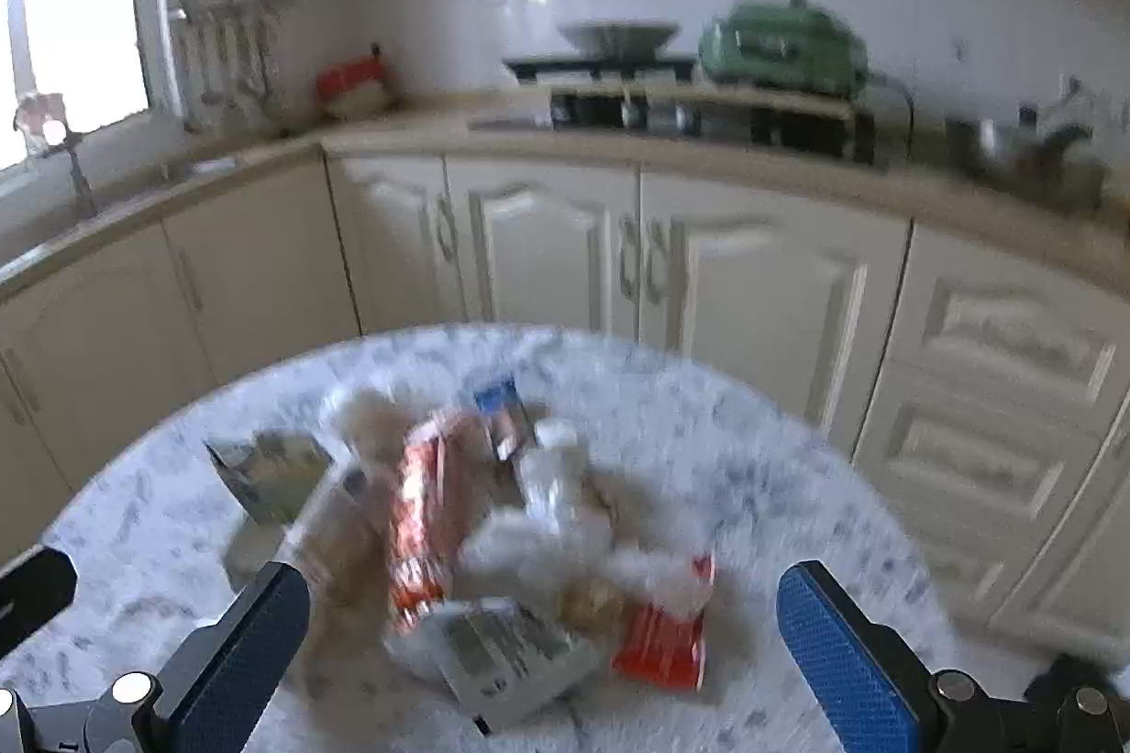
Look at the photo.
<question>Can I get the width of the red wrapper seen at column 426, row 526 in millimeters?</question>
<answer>About 36 mm, judging by the image.</answer>
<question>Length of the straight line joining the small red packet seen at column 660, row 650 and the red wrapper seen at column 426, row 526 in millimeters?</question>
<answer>Roughly 118 mm in a straight line.</answer>
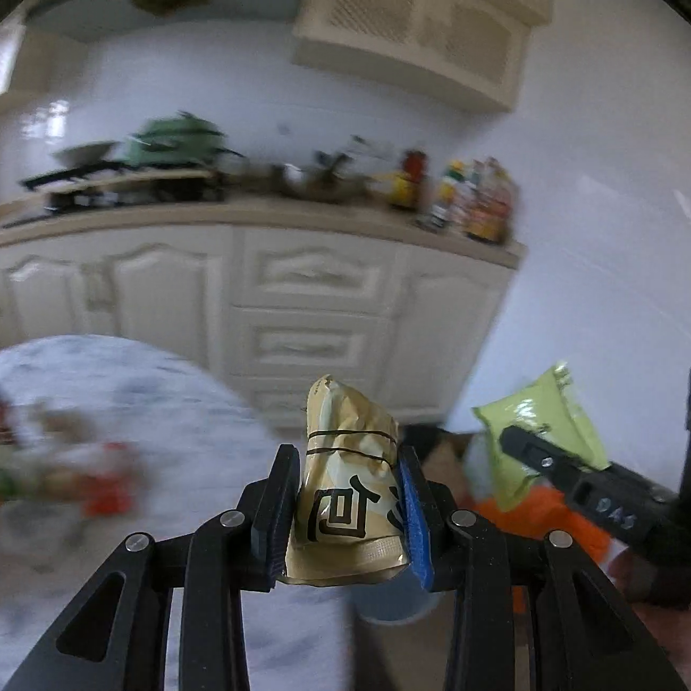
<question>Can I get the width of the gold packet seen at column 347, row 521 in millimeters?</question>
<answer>About 31 mm, judging by the image.</answer>
